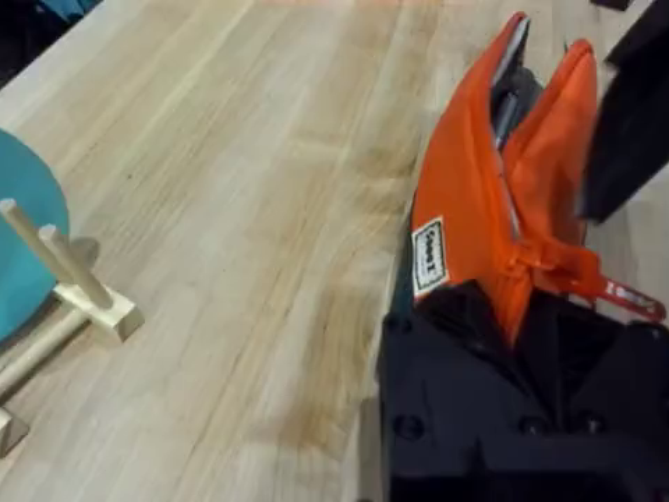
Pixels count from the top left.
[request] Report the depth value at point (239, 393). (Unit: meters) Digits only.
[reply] 0.242
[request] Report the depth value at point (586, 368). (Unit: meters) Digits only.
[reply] 0.146
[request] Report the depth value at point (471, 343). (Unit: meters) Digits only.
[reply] 0.152
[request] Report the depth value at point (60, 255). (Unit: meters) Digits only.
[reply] 0.221
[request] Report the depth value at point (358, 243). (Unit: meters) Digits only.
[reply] 0.296
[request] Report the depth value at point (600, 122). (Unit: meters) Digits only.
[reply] 0.208
